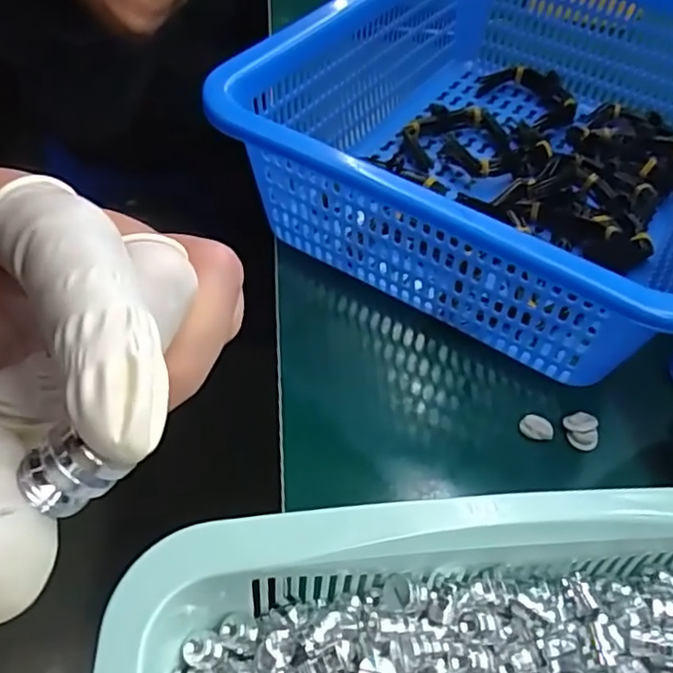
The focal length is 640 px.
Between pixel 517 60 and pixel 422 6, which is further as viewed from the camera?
pixel 517 60

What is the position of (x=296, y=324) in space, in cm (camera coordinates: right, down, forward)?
(-2.9, -0.9, 48.2)

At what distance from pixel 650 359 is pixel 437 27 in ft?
1.352

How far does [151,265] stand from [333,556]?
161mm

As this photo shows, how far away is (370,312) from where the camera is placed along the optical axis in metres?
0.502

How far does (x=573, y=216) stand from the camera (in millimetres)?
530

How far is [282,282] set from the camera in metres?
0.496

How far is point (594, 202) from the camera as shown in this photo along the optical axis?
55.5 cm

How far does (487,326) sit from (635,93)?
384mm

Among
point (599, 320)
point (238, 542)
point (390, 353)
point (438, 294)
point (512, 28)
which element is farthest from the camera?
point (512, 28)

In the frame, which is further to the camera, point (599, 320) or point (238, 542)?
point (599, 320)

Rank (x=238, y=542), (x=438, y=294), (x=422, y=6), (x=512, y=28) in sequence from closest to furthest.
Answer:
(x=238, y=542) < (x=438, y=294) < (x=422, y=6) < (x=512, y=28)

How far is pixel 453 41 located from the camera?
0.699 meters

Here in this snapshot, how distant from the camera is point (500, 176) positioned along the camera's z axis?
576mm

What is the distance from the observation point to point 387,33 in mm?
597

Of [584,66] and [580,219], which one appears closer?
[580,219]

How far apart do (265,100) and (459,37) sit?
0.329 metres

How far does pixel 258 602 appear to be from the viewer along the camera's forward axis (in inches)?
10.25

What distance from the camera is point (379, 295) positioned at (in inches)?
19.39

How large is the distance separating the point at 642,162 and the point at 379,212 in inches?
13.04

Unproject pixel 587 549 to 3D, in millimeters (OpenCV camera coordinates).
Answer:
(104, 88, 265)

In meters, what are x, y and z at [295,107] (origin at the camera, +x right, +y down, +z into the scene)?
(-0.032, -0.184, 0.514)

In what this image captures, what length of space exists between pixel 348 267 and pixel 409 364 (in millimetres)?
90
